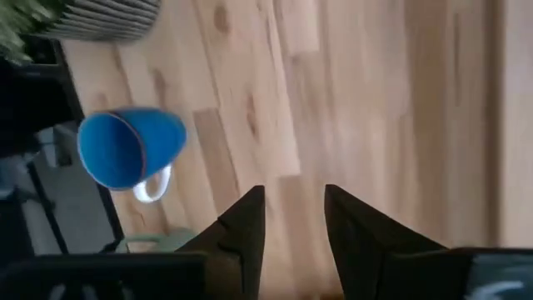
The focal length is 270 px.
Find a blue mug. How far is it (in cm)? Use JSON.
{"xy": [151, 137], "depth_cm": 28.8}
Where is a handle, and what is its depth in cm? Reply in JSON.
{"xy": [146, 198], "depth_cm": 32.6}
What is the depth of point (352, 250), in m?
0.078
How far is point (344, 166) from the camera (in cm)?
32.8
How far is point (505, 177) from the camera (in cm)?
24.8
